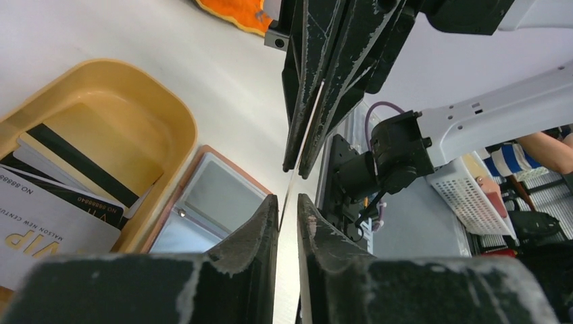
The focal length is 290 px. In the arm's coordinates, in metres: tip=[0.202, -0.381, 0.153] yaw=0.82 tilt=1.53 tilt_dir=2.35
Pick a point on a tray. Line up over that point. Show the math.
Tray: pixel (104, 84)
Spot straight below the gripper: (177, 263)
Offset right in the picture ≈ -0.099 m
Offset up in the picture ≈ 0.124 m
Picture right, in the arm's axes = (cos(yaw), sin(yaw)) = (cos(0.82), sin(0.82)) = (0.682, 0.731)
Picture up, in the arm's axes = (-sin(yaw), cos(yaw)) = (-0.731, 0.682)
Move = offset right × picture right + offset up × picture up = -0.099 × (0.682, 0.731) + 0.124 × (-0.731, 0.682) = (-0.158, 0.012) m
Target = tip + move = (0.202, -0.381) + (-0.158, 0.012) = (0.044, -0.369) m
Length of the move = √((-0.158)² + 0.012²) = 0.158 m
Lined up to begin with (within 0.02 m)? 0.158 ≥ 0.02, so no
